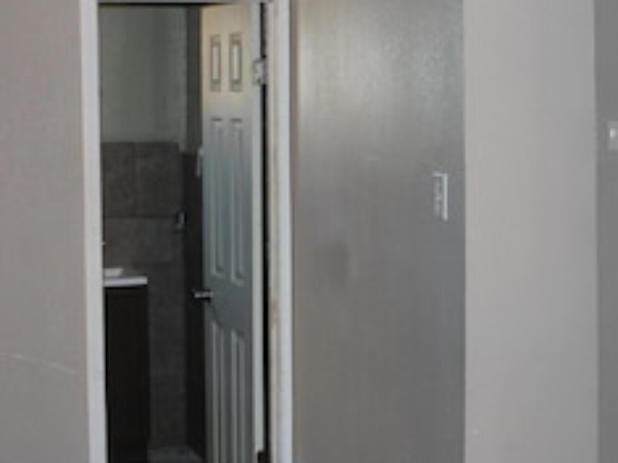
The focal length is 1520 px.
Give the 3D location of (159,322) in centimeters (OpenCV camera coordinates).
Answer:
(-67, 41, 689)

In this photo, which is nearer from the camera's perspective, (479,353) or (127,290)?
(479,353)

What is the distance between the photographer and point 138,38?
6.85m

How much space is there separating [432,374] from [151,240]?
2819mm

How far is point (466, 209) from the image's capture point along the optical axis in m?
4.02

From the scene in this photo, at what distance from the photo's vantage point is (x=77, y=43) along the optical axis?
5.26m

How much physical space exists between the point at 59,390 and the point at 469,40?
2165 millimetres

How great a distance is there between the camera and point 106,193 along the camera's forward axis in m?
6.80

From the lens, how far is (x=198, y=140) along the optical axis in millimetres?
6648

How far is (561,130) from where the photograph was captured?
4065mm

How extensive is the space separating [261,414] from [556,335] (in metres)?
1.76

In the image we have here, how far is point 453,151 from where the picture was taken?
160 inches

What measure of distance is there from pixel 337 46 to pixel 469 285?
122 cm

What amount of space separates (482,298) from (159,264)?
3057 mm

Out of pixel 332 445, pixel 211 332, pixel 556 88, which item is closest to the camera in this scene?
pixel 556 88

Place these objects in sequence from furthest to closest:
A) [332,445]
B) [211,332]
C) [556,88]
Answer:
[211,332], [332,445], [556,88]

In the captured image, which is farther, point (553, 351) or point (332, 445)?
point (332, 445)

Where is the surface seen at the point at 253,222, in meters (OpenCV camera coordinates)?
(-0.20, -0.03, 5.58)

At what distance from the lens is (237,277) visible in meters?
5.76

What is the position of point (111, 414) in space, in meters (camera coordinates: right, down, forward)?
(-0.85, 0.78, 6.64)

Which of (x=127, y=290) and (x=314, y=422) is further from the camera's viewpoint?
(x=127, y=290)

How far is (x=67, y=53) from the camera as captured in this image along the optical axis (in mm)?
5259

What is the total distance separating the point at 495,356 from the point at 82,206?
1844mm
